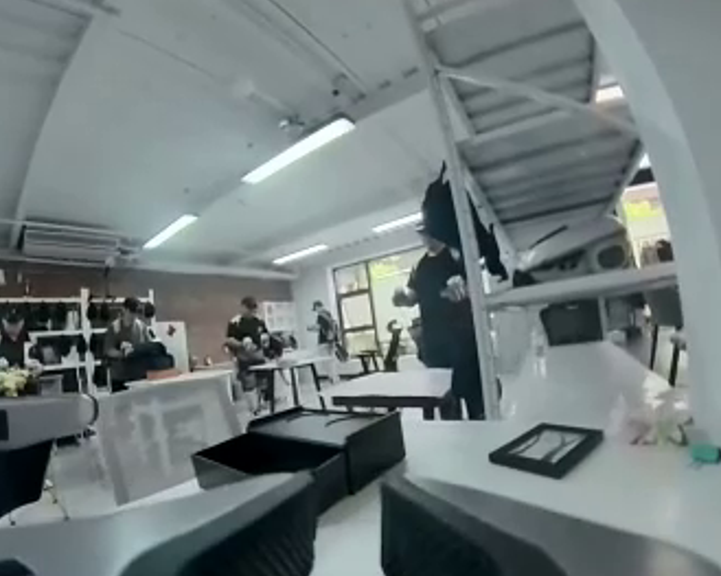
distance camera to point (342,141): 3.3 metres
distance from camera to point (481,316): 0.8 metres
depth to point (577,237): 1.1 metres
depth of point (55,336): 3.2 metres
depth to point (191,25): 1.6 metres
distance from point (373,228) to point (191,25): 3.6 metres
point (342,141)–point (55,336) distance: 4.2 metres
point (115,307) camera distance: 3.9 metres
